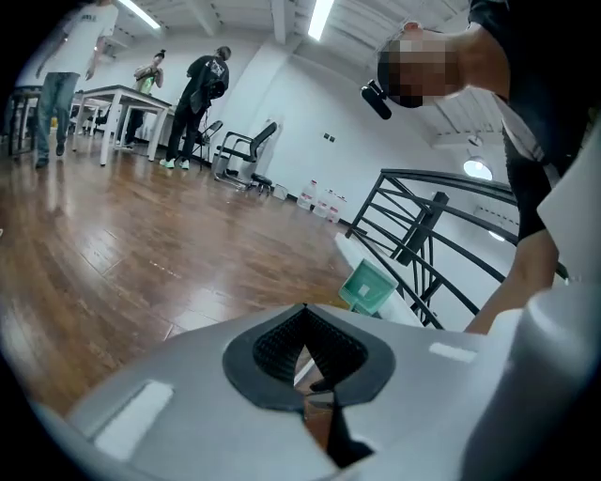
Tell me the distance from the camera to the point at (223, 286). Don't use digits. forty-nine centimetres
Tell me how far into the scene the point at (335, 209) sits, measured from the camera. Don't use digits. two hundred forty-eight centimetres
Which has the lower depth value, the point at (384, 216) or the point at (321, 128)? the point at (321, 128)
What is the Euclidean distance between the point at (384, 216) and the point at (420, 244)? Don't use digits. one hundred twenty-five centimetres
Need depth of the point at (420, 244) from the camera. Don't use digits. one hundred fifty-eight centimetres
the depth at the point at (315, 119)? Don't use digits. one hundred ninety-nine centimetres
